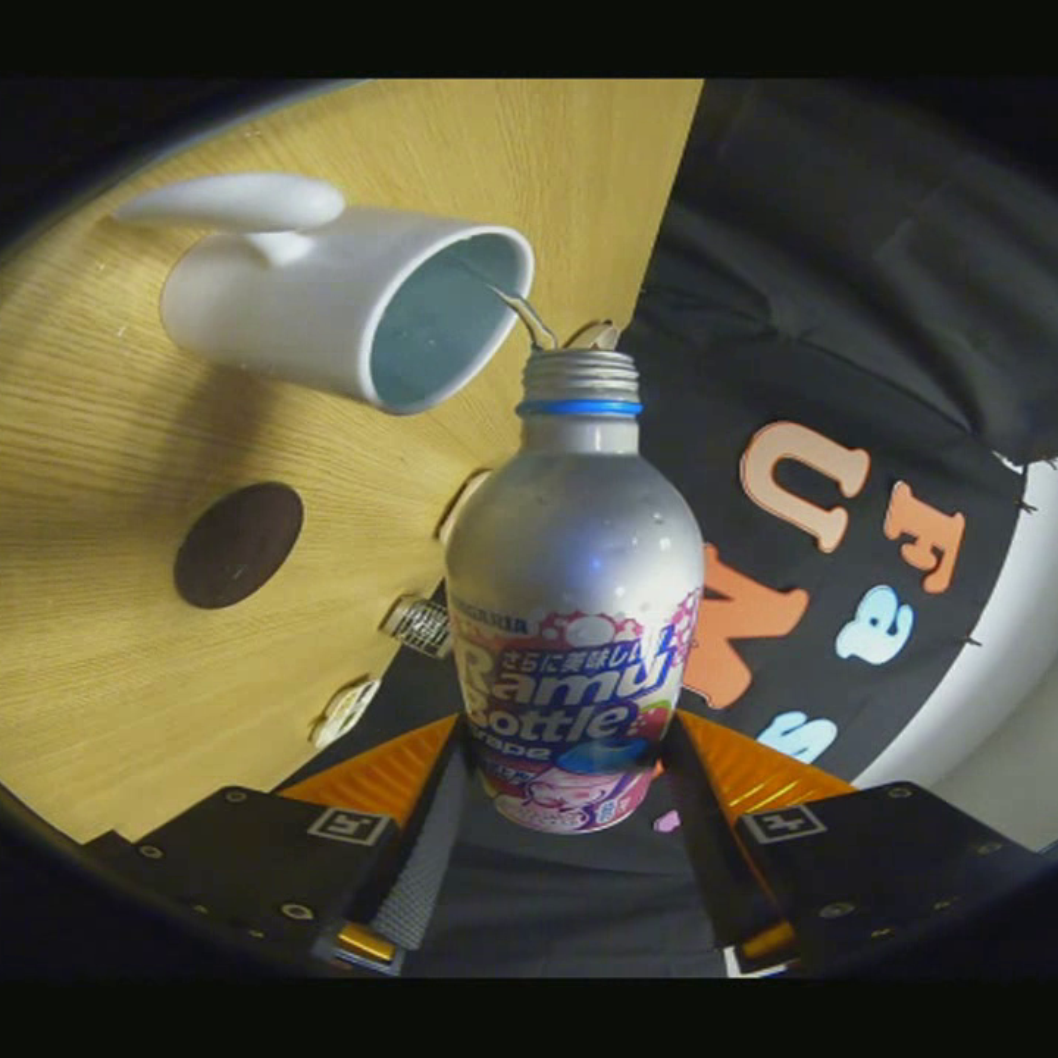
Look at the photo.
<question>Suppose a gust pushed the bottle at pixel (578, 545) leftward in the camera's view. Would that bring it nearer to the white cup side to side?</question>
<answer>Yes.</answer>
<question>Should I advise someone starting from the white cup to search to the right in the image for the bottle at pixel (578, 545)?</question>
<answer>Yes.</answer>
